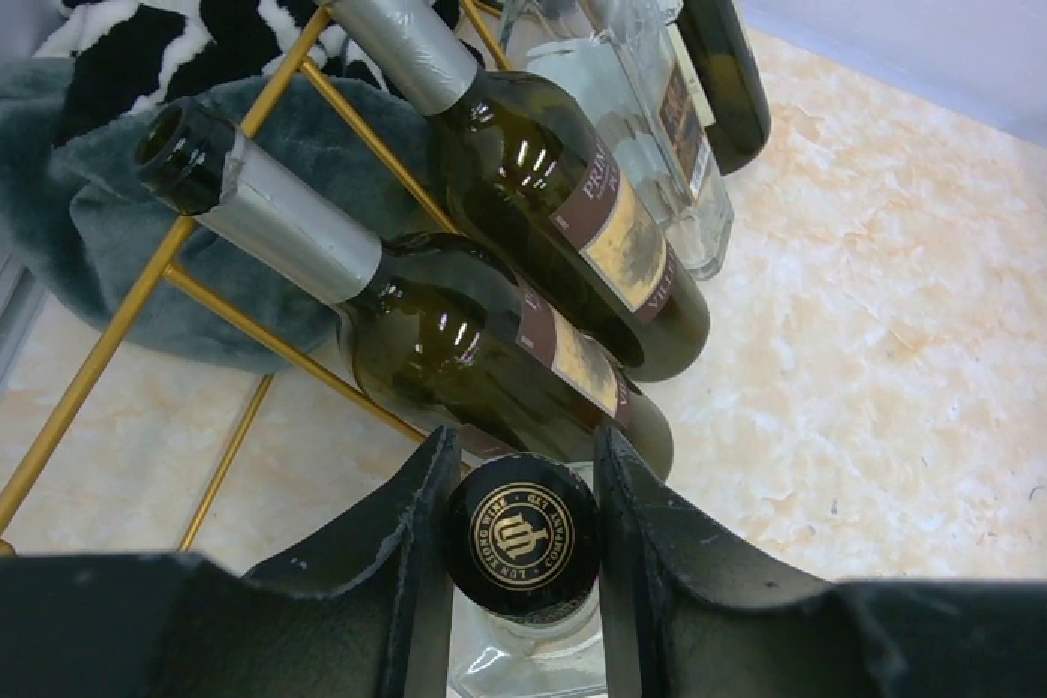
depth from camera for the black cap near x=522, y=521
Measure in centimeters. 11 cm.
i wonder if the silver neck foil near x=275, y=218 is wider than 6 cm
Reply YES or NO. NO.
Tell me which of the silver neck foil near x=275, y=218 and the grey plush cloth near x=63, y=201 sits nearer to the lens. The silver neck foil.
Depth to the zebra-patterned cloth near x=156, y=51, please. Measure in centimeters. 34 cm.
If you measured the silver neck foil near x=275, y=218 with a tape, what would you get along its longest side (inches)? 2 in.
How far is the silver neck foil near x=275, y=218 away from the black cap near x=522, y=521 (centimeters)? 12 cm.
